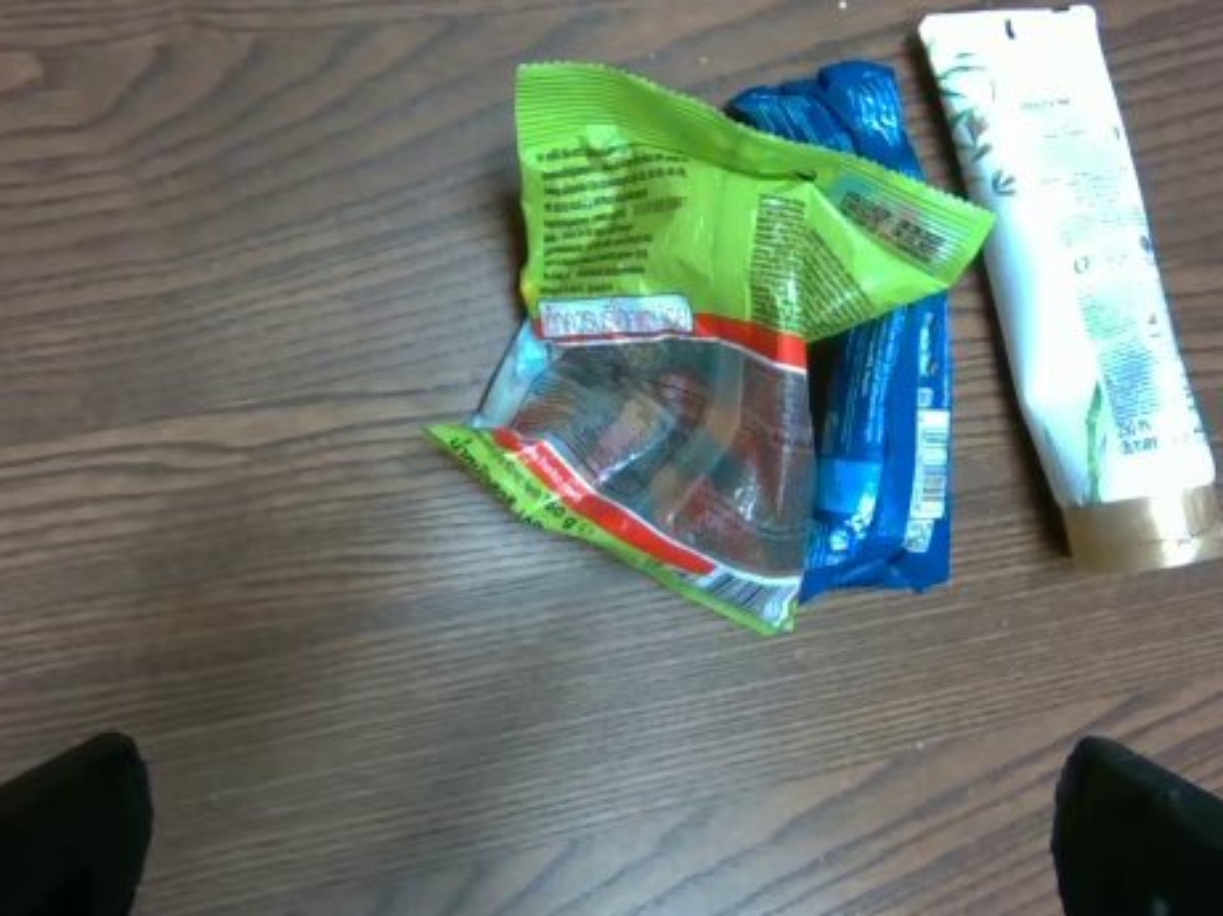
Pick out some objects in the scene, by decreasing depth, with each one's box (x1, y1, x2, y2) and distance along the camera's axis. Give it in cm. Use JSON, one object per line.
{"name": "blue snack package", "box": [727, 61, 952, 600], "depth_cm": 28.4}
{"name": "green snack bag", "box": [430, 64, 992, 632], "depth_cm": 28.0}

